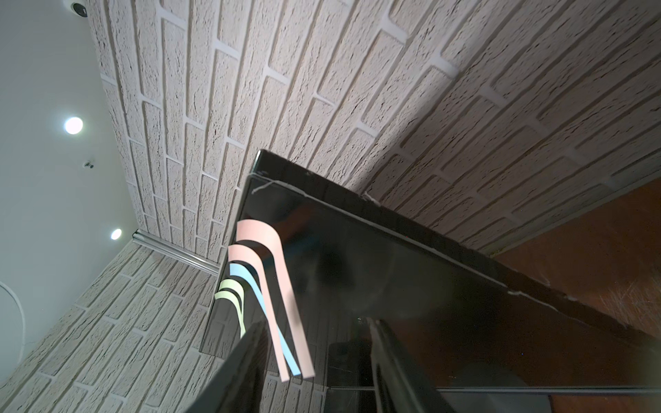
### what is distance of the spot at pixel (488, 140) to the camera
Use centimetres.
38.5 cm.

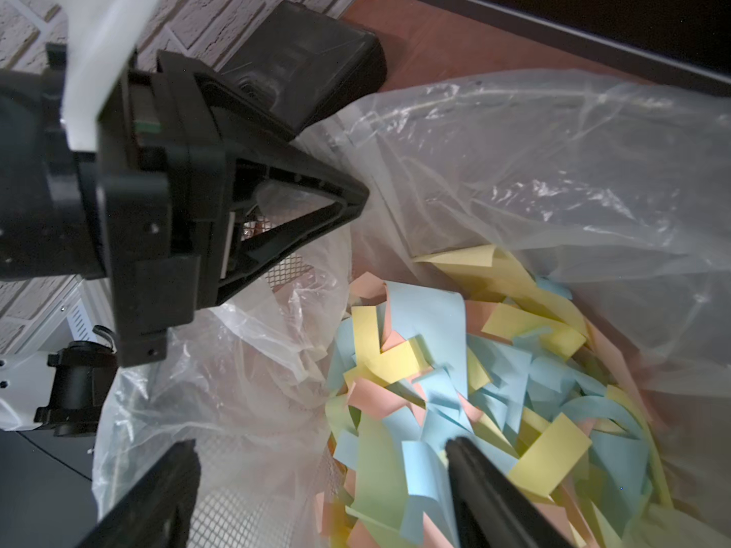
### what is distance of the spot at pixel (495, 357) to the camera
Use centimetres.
20.8 cm.

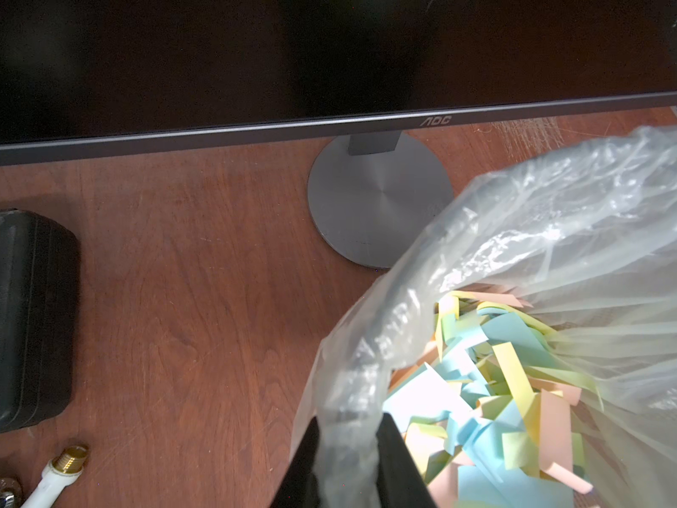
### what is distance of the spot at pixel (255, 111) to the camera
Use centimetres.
17.7 cm.

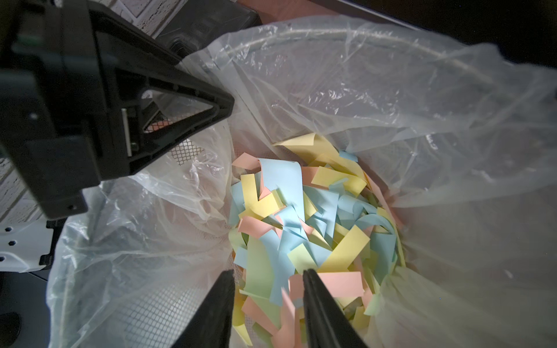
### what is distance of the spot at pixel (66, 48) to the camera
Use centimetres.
7.3 cm.

